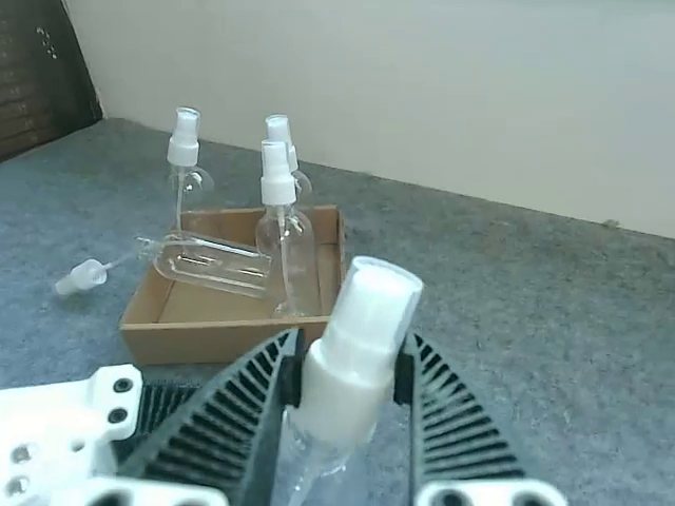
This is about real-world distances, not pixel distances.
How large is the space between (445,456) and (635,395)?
292 mm

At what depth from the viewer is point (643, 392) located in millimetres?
315

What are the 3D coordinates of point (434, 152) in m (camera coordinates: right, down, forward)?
(0.091, -0.110, 0.516)

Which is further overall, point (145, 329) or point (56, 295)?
point (56, 295)

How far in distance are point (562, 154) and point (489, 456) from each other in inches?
17.07

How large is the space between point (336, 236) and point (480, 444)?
0.365m

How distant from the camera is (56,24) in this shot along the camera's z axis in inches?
25.68

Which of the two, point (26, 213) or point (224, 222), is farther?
point (26, 213)

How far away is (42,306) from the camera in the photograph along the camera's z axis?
39.8 cm

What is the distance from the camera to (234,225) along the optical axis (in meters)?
0.438

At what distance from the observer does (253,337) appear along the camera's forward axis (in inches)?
12.68

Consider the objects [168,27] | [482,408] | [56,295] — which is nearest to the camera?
[482,408]

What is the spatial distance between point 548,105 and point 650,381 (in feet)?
0.824

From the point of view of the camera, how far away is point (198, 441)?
0.276 feet

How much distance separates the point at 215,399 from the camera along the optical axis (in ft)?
0.309

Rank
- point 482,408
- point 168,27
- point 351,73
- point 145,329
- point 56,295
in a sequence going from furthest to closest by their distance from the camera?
point 168,27 > point 351,73 > point 56,295 > point 145,329 > point 482,408

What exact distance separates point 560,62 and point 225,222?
0.329m

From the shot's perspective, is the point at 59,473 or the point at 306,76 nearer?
the point at 59,473

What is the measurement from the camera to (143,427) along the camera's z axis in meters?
0.152

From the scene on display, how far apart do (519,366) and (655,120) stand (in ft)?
0.817

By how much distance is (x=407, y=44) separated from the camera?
467 mm

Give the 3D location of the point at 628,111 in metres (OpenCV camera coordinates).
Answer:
(0.240, -0.123, 0.411)

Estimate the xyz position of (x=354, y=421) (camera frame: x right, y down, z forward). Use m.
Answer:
(0.001, 0.040, 0.114)
